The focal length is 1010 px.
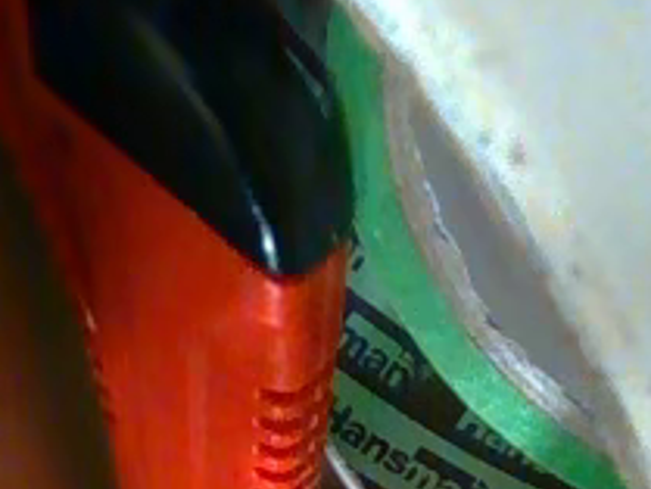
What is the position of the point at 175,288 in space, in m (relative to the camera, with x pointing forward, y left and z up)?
(0.083, 0.012, -0.004)

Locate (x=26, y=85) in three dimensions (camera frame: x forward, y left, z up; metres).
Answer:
(0.080, 0.024, 0.013)

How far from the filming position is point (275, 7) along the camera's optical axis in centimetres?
7.4

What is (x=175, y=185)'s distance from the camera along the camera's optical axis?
0.251 feet

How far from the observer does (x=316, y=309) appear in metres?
0.080

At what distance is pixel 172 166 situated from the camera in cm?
7.6

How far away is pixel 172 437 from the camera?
9.8 cm

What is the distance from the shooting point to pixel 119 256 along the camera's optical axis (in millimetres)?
85

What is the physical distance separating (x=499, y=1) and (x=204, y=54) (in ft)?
0.075

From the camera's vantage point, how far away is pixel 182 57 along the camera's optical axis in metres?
0.072

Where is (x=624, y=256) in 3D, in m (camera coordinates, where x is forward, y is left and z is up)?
(0.060, -0.017, -0.001)

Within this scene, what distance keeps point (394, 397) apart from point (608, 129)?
0.179ft

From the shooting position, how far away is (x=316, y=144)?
0.075 m

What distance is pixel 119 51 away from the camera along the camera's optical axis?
73 millimetres
